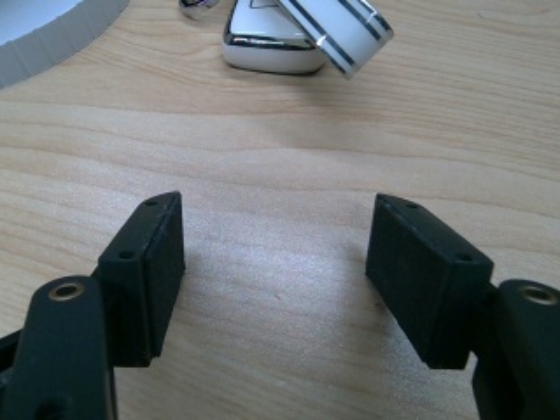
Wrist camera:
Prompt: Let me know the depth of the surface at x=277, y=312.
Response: ~0.103 m

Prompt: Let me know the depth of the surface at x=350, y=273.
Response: ~0.110 m

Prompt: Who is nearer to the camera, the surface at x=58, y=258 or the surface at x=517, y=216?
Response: The surface at x=58, y=258

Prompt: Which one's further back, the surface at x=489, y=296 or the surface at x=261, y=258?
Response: The surface at x=261, y=258

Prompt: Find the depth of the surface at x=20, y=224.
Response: ~0.108 m

